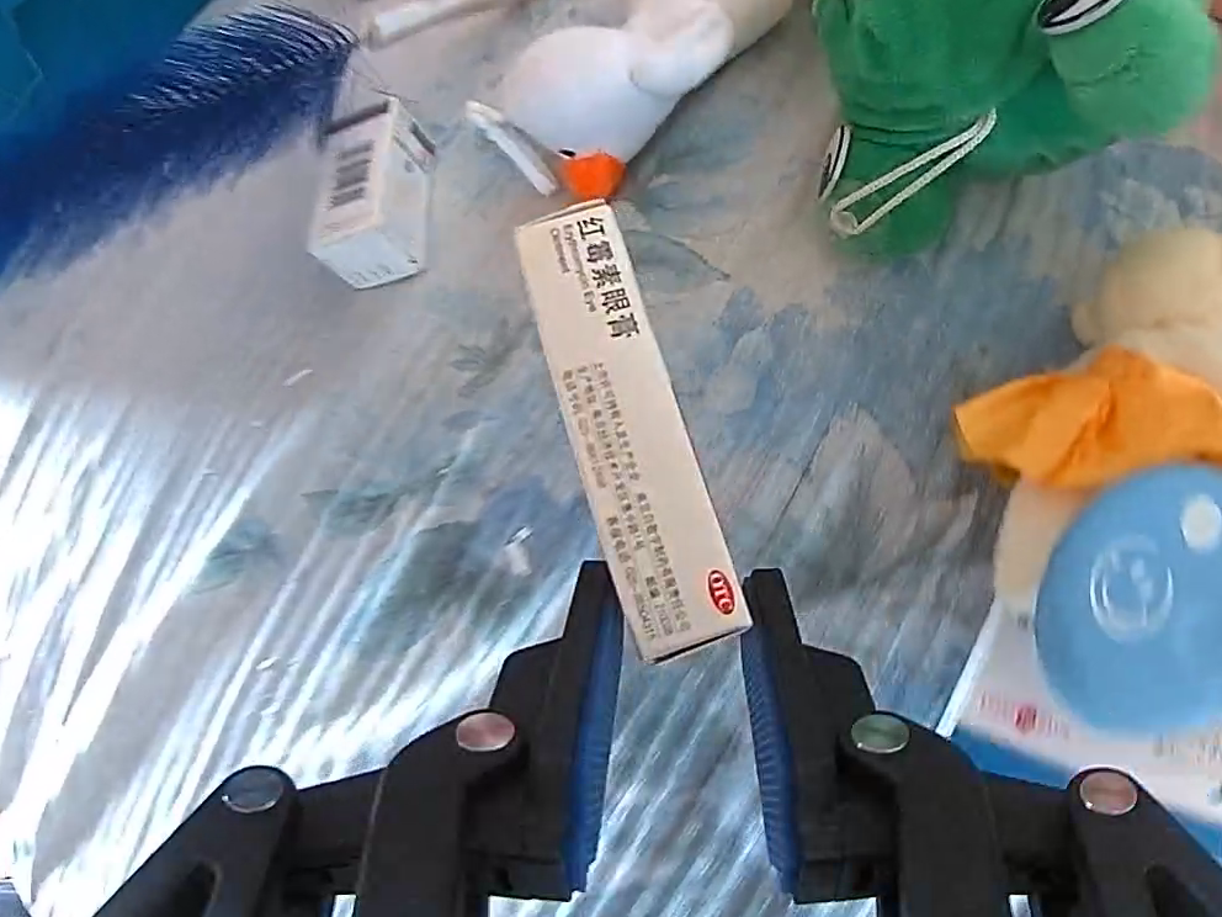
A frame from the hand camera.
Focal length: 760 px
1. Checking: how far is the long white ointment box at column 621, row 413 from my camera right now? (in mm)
Around 114 mm.
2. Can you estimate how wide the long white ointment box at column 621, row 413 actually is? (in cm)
I'd put it at 1.7 cm.
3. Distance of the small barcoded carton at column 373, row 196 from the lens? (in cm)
Close to 23.4 cm.
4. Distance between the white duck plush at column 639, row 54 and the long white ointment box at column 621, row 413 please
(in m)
Just about 0.150 m.
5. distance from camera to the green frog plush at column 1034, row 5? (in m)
0.137 m.
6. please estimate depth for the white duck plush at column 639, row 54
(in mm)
218 mm.
